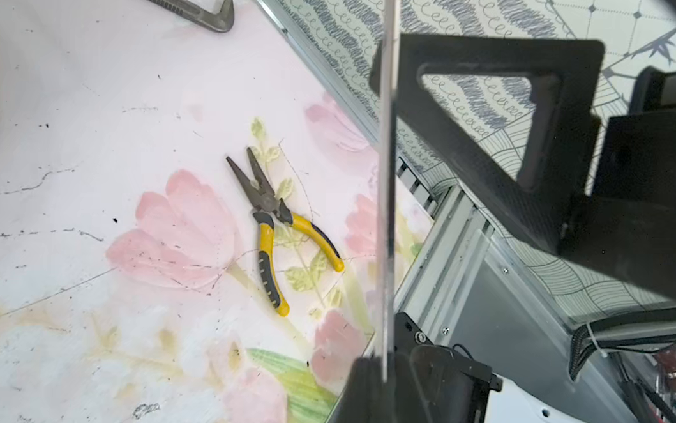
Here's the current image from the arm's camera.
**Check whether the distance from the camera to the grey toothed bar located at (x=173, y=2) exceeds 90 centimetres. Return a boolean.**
False

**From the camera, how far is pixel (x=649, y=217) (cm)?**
10.3 centimetres.

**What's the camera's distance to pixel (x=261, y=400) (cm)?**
42.2 centimetres.

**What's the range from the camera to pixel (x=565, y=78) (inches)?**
5.0 inches.

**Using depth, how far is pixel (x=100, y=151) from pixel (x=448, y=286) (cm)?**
41.6 centimetres.

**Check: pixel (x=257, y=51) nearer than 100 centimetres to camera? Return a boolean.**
True

